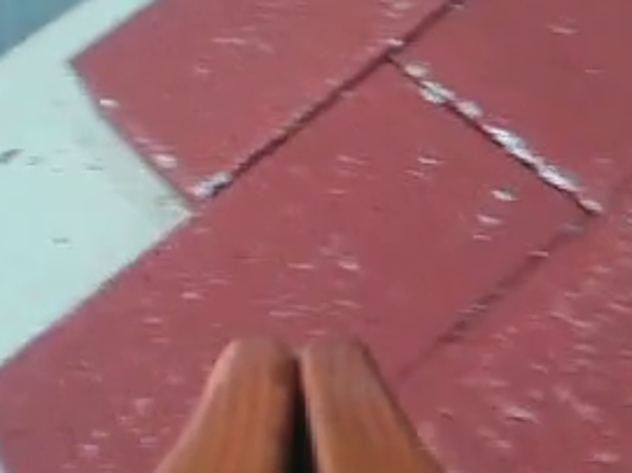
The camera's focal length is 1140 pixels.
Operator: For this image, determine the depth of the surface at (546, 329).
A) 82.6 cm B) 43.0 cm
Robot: B) 43.0 cm
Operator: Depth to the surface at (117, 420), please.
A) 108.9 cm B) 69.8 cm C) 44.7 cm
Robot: C) 44.7 cm
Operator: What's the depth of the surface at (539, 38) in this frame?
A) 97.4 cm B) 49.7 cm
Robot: B) 49.7 cm
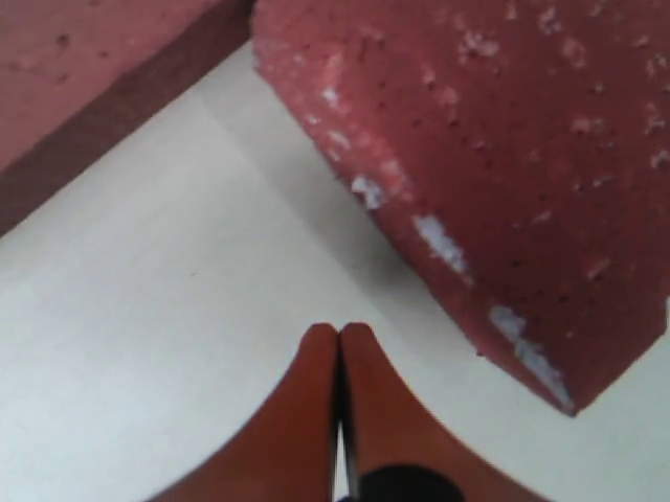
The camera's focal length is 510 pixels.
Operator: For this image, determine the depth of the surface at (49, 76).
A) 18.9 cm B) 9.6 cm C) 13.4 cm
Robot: B) 9.6 cm
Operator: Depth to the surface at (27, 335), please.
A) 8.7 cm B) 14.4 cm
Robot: B) 14.4 cm
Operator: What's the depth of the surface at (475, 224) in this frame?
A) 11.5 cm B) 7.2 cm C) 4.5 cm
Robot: A) 11.5 cm
